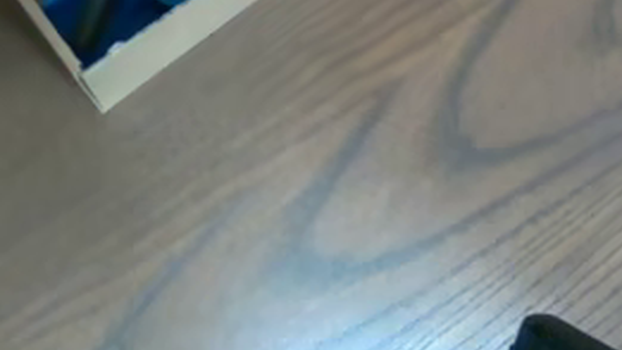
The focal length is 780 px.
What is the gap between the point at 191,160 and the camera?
377 millimetres

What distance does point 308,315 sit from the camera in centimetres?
38.0

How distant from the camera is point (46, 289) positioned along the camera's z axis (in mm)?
361

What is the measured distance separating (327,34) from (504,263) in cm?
13.6

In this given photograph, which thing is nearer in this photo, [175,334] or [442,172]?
[175,334]

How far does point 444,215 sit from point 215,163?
11.1 cm

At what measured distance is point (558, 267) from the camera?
40.0 centimetres

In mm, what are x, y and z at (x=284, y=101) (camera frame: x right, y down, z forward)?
(-14, -36, 386)

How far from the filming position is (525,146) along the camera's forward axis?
403 mm

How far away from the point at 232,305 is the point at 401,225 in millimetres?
89

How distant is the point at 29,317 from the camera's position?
359 millimetres

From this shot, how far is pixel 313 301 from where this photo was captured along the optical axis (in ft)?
1.250

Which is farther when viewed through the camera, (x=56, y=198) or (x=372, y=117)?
(x=372, y=117)

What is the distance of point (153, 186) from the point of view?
373 mm

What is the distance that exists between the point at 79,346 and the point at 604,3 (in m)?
0.307

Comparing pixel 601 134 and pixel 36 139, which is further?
pixel 601 134

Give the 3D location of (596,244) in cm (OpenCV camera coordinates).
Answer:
(13.0, 3.0, 40.4)

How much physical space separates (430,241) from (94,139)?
0.167 meters

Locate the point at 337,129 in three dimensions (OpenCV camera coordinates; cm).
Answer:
(1.1, -2.2, 38.9)

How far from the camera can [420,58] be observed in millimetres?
399
